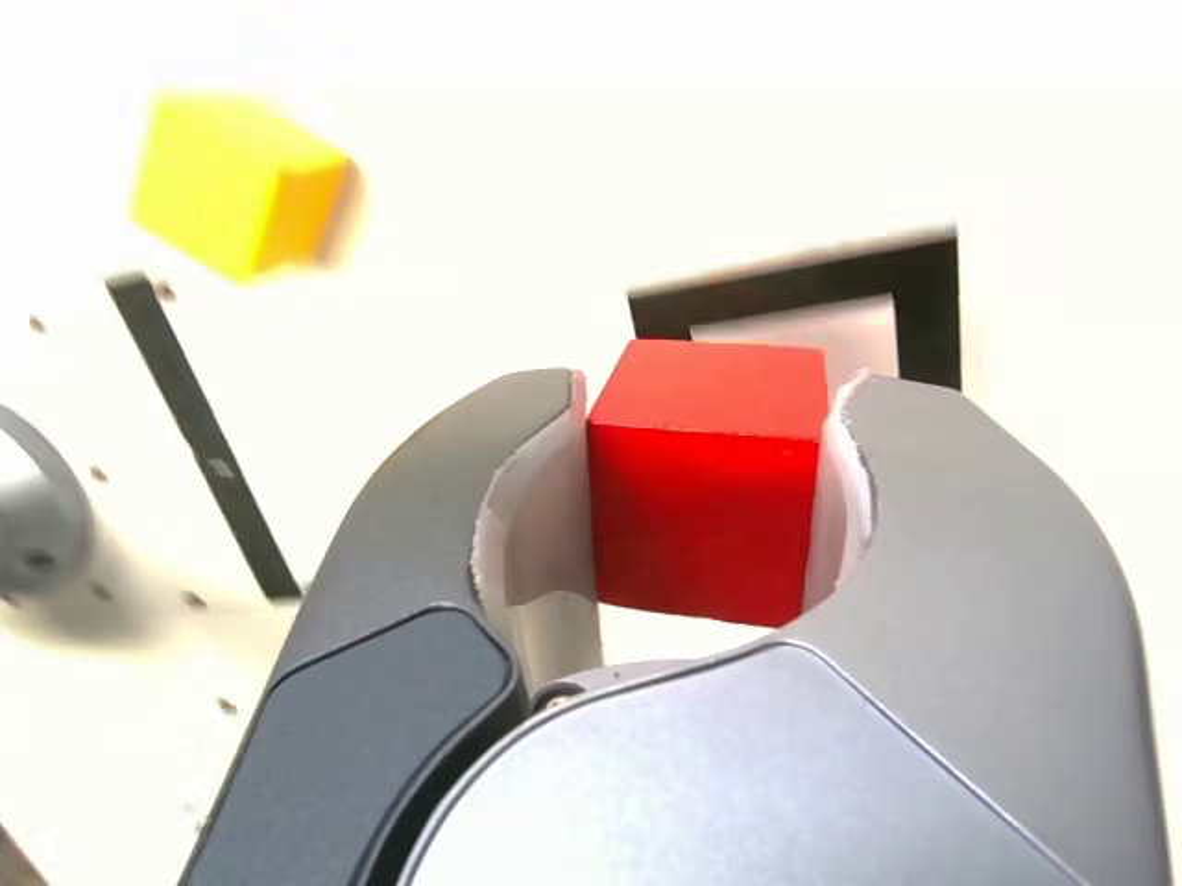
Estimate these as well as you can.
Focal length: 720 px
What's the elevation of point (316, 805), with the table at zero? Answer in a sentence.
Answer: It's 19.2 centimeters up.
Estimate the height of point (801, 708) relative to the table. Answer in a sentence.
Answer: It's 18.2 centimeters up.
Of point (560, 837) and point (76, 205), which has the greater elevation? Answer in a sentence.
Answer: It's point (560, 837).
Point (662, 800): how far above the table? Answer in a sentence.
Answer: It's 19.1 centimeters up.
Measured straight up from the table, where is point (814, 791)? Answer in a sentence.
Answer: Its height is 18.9 centimeters.
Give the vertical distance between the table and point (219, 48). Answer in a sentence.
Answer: Its height is 0.0 centimeters.
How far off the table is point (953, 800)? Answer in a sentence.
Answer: Its height is 18.8 centimeters.
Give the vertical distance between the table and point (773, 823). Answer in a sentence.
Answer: Its height is 19.1 centimeters.
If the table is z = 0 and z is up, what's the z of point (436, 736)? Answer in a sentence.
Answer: Its height is 18.5 centimeters.
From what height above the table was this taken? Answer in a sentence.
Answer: The camera is at 22.7 centimeters.
